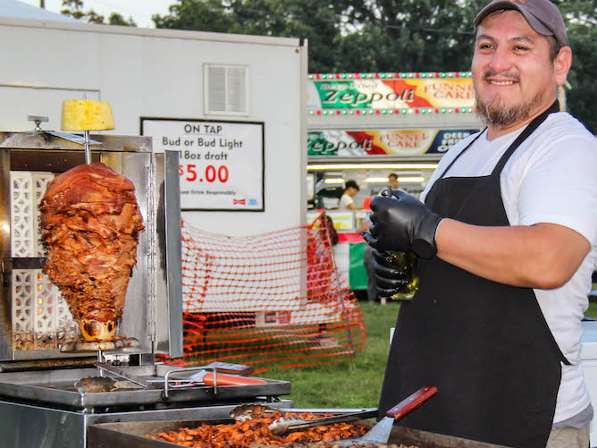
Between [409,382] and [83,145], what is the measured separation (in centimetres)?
150

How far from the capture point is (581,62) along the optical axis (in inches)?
1502

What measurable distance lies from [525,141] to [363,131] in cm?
1503

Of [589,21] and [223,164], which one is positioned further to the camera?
[589,21]

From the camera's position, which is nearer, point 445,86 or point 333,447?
point 333,447

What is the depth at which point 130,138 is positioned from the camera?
330 centimetres

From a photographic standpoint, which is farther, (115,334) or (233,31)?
(233,31)

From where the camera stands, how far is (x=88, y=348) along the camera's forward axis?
310 centimetres

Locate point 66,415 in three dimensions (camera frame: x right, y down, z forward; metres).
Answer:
(-0.65, 0.54, 2.51)

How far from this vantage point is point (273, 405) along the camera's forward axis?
2.86m

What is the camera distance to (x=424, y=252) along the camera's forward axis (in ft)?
7.61

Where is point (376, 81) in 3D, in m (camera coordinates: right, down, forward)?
(1.55, -2.82, 17.44)

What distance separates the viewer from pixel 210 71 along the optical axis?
10.1 metres

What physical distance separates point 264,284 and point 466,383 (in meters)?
8.08

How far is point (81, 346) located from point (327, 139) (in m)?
14.7

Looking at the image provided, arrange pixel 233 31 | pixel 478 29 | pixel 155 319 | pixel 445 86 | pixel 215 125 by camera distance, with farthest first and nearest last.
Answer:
pixel 233 31
pixel 445 86
pixel 215 125
pixel 155 319
pixel 478 29

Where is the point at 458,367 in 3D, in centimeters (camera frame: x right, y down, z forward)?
(46, 41, 249)

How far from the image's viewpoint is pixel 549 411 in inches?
94.8

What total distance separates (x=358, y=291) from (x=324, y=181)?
240 centimetres

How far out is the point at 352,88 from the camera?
17493 millimetres

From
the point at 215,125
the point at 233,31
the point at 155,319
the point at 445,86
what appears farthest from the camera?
the point at 233,31

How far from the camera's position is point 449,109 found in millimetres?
17199

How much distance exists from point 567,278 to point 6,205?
211 cm
